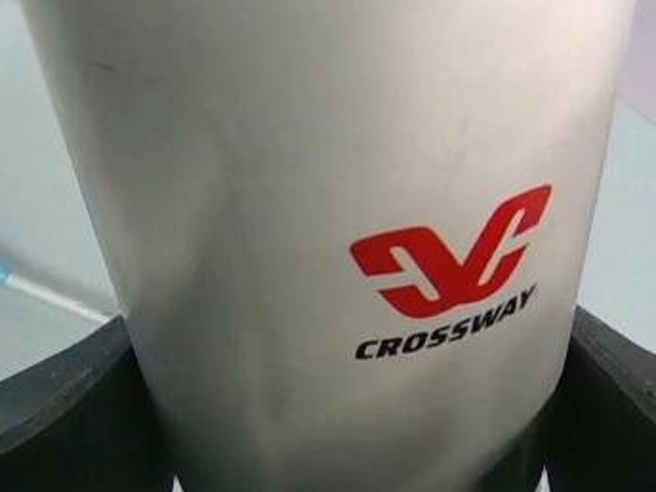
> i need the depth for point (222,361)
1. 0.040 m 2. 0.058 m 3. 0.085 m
3.
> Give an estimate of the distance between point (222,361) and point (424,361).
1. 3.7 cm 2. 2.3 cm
2.
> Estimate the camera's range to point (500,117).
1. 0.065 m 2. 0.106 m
1.
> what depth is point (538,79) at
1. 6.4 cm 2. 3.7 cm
1.
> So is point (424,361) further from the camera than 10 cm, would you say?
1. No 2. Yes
1.
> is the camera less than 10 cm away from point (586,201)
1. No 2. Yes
2.
